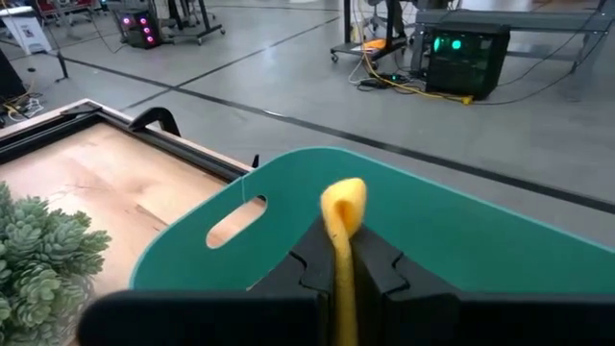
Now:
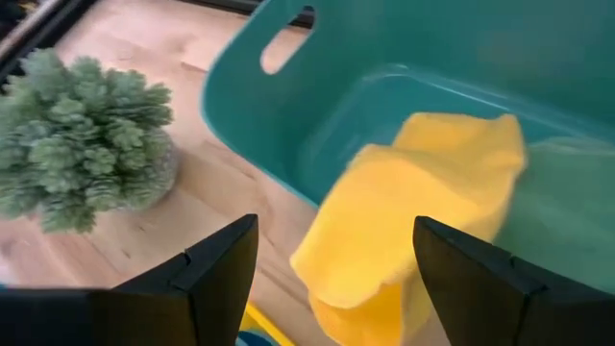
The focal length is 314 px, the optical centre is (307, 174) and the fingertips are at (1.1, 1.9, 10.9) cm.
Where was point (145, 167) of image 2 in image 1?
[43, 324]
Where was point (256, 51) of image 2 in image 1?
[203, 227]
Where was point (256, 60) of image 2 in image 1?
[203, 235]
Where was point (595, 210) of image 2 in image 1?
out of view
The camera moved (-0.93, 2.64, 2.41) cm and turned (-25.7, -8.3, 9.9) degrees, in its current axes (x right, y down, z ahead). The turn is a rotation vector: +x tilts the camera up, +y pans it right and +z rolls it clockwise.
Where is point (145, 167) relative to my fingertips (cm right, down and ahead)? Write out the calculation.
Same point in image 1: (43, 324)
Lens distortion: small
With the camera's turn undone = (43, 324) rotated by (25.7, 8.3, -9.9) degrees = (149, 198)
Disparity in y = 198 − 167 = 31 px
Pixels from centre = 198 − 174 = 24 px
Depth = (focal length × move down − pixels from centre × move ahead) ÷ disparity = (314 × 2.64 − 24 × 2.41) ÷ 31 = (828.96 − 57.84) ÷ 31 = 771.12 ÷ 31 = 24.9 cm
Right of the camera = (x − centre x) × depth ÷ focal length = (145 − 307) × 24.9 ÷ 314 = -12.8 cm
Down from the camera = (y − centre y) × depth ÷ focal length = (167 − 174) × 24.9 ÷ 314 = -0.6 cm
Offset = (right, down, depth) − fingertips = (-12.8, -0.6, 24.9) − (1.1, 1.9, 10.9) = (-13.9, -2.5, 14.0) cm
Is that point where the fingertips would close? no
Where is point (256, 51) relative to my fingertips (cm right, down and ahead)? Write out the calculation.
Same point in image 1: (203, 227)
Lens distortion: small
With the camera's turn undone = (203, 227) rotated by (25.7, 8.3, -9.9) degrees = (249, 98)
Disparity in y = 98 − 51 = 47 px
Pixels from centre = 98 − 174 = -76 px
Depth = (focal length × move down − pixels from centre × move ahead) ÷ disparity = (314 × 2.64 − (-76) × 2.41) ÷ 47 = (828.96 − (-183.16)) ÷ 47 = 1012.12 ÷ 47 = 21.5 cm
Right of the camera = (x − centre x) × depth ÷ focal length = (256 − 307) × 21.5 ÷ 314 = -3.5 cm
Down from the camera = (y − centre y) × depth ÷ focal length = (51 − 174) × 21.5 ÷ 314 = -8.4 cm
Offset = (right, down, depth) − fingertips = (-3.5, -8.4, 21.5) − (1.1, 1.9, 10.9) = (-4.6, -10.3, 10.6) cm
Is that point where the fingertips would close? no
